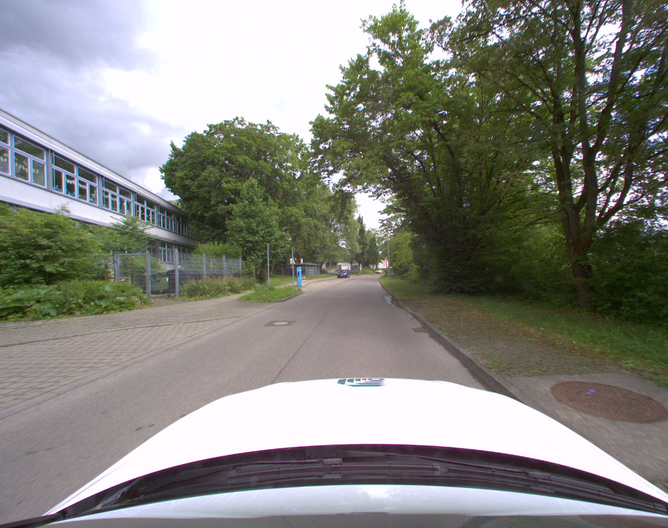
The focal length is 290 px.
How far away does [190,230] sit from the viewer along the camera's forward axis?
4380 centimetres

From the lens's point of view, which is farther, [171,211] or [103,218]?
[171,211]

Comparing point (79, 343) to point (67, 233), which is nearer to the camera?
point (79, 343)

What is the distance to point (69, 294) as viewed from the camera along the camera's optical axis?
958 cm

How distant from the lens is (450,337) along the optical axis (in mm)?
5823

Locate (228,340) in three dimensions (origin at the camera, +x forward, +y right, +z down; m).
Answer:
(6.66, -2.33, 1.69)

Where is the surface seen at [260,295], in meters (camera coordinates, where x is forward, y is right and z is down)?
(14.83, -3.60, 1.55)

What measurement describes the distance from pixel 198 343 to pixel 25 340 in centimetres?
397

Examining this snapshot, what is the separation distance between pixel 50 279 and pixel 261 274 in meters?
14.5

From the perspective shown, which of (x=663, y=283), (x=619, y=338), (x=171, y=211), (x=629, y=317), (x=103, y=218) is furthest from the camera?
(x=171, y=211)

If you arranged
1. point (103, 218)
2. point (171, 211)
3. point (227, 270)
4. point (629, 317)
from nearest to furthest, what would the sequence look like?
1. point (629, 317)
2. point (227, 270)
3. point (103, 218)
4. point (171, 211)

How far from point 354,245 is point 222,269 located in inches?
1693

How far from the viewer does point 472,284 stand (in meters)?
12.9

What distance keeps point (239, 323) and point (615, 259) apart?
32.9 feet

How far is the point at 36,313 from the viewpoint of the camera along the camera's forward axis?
9.24 meters

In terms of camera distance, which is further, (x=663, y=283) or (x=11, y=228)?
(x=11, y=228)

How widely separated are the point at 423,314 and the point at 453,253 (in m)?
5.35

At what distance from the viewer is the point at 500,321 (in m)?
6.79

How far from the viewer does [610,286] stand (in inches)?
305

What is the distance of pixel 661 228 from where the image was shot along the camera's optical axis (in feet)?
21.1

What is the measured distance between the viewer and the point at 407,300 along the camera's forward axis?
13201 millimetres

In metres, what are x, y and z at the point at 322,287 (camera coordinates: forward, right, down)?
(24.40, -0.83, 1.98)

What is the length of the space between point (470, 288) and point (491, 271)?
1703 millimetres
